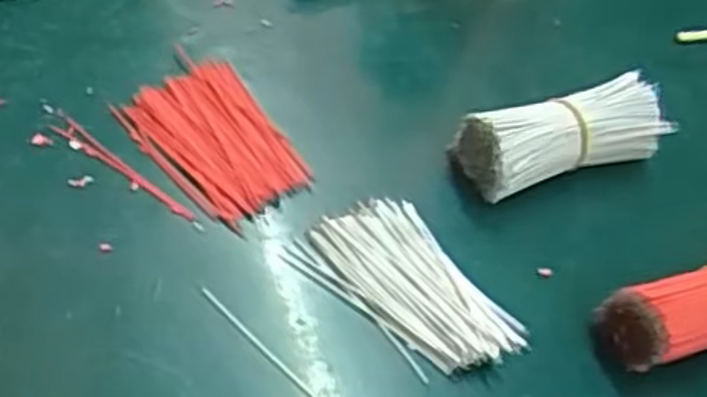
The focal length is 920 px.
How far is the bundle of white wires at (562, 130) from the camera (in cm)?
41.0
